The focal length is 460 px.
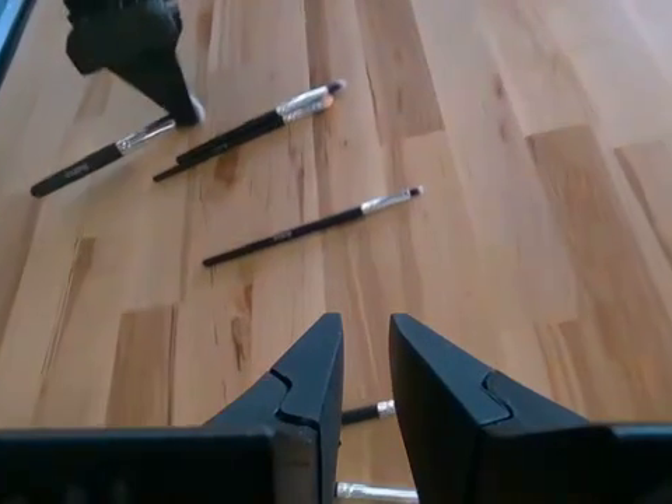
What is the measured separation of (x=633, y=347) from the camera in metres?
0.211

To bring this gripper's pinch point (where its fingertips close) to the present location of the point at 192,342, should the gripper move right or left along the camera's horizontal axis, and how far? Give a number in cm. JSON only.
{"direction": "left", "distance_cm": 9.2}

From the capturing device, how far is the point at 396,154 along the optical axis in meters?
0.294

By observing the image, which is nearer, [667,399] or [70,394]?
[667,399]

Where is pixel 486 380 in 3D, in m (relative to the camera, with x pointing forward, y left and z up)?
(0.072, -0.023, -0.020)

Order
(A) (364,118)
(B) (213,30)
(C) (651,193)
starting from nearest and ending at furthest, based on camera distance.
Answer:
(C) (651,193) → (A) (364,118) → (B) (213,30)

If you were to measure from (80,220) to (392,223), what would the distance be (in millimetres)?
228

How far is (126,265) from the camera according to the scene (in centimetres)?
30.0

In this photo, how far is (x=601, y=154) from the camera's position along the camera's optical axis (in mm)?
262

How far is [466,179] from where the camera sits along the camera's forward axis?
274mm

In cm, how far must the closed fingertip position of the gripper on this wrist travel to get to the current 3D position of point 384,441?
12.9

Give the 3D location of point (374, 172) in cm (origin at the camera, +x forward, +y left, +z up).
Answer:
(29.1, -2.4, 5.0)

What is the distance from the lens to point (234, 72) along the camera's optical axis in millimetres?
370

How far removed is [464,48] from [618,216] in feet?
0.531

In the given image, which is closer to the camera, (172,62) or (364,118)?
(172,62)

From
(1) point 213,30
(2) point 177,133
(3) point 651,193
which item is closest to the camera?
(3) point 651,193

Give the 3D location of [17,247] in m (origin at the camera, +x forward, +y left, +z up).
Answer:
(0.331, 0.236, 0.004)

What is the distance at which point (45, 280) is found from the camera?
1.014ft

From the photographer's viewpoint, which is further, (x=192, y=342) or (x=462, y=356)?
(x=192, y=342)

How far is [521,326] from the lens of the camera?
227mm

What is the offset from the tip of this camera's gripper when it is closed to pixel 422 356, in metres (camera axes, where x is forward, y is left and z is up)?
(-0.028, -0.007, 0.001)

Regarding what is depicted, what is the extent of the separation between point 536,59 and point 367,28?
0.429 ft

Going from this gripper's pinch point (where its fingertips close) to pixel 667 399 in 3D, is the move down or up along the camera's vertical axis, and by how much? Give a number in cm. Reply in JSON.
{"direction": "down", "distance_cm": 4.5}

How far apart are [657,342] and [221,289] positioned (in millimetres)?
227

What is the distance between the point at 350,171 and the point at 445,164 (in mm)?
60

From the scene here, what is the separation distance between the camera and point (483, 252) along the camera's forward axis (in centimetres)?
24.9

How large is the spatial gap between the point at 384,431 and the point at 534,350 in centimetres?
8.2
